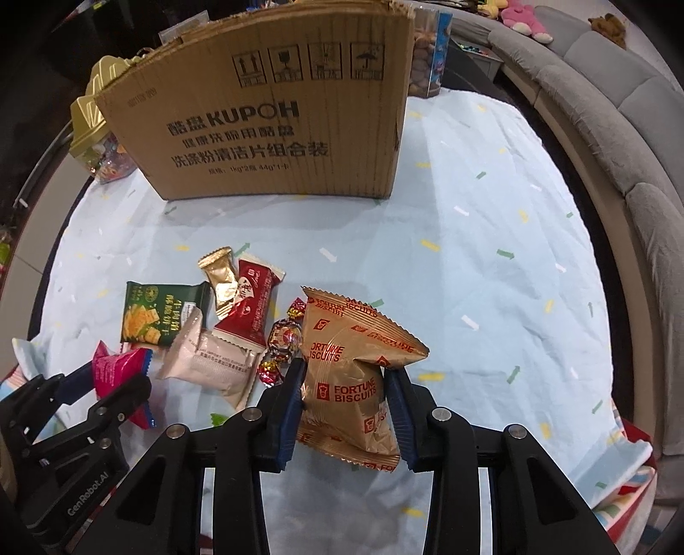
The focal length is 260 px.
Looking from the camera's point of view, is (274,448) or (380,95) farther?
(380,95)

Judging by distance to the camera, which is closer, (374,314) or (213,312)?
(374,314)

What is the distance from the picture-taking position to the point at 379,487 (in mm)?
132

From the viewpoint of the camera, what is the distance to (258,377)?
0.516ft

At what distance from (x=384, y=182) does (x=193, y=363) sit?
7.03 inches

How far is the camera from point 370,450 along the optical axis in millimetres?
100

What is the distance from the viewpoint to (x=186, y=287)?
169 mm

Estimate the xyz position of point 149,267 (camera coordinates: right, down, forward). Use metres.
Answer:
(-0.183, -0.024, 0.196)

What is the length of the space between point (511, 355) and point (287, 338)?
15.3 cm

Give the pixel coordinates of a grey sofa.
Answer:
(620,128)

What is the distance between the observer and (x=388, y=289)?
0.179 metres

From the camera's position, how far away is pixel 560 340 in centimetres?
15.7

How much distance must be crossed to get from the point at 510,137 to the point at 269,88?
0.295 meters

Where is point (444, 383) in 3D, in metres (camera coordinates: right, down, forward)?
(0.063, 0.058, 0.154)

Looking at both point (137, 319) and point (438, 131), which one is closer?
point (137, 319)

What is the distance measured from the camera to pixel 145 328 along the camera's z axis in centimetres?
15.5

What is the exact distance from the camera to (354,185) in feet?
0.633

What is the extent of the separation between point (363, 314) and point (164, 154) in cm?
20.6
